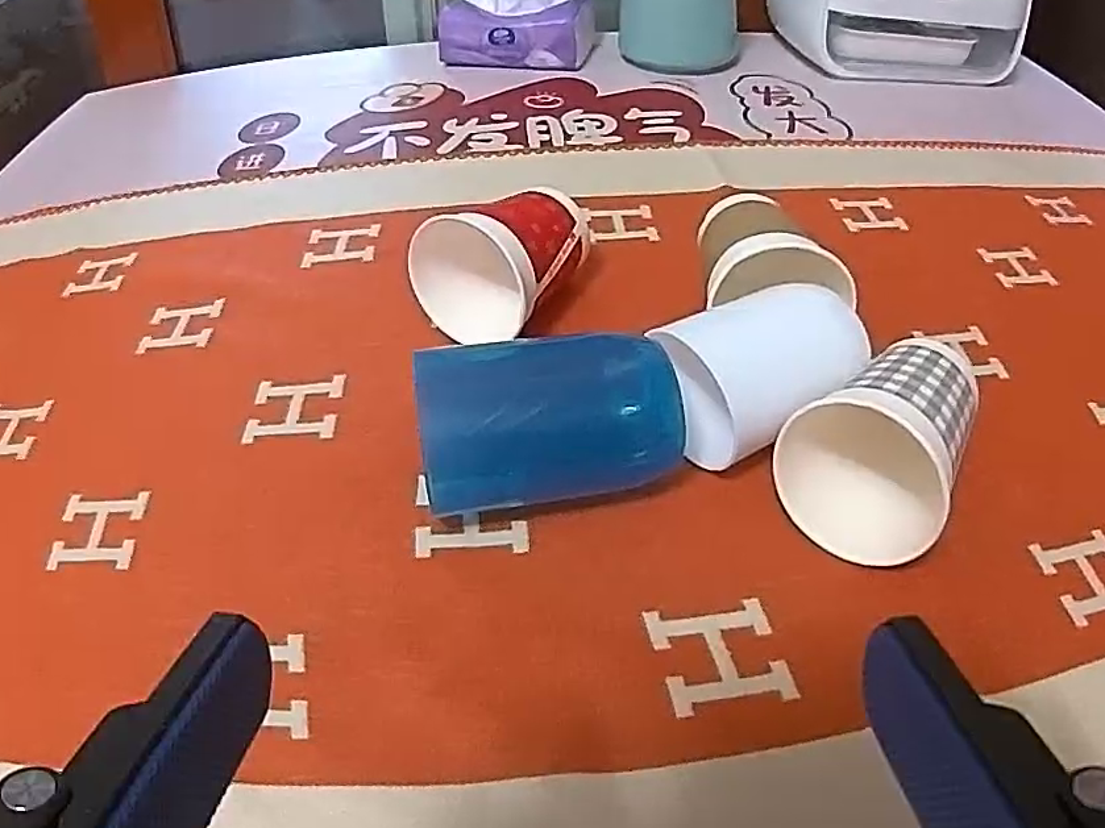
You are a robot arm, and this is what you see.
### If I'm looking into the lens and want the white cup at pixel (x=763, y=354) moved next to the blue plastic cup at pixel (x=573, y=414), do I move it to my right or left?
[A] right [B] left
A

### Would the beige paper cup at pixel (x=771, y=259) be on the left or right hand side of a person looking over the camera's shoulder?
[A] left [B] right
B

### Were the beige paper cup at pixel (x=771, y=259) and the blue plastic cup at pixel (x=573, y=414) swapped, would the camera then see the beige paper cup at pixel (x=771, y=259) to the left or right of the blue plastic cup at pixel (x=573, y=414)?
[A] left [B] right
A

